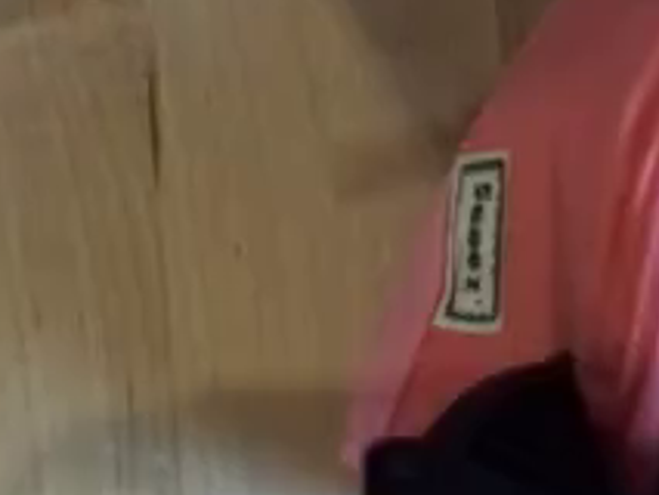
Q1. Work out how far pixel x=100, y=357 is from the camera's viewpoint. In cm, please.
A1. 28.2 centimeters

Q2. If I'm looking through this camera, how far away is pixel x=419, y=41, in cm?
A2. 29.3 centimeters

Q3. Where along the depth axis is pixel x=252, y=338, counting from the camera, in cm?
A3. 27.9 centimeters

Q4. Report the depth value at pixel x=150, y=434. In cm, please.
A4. 27.6 centimeters

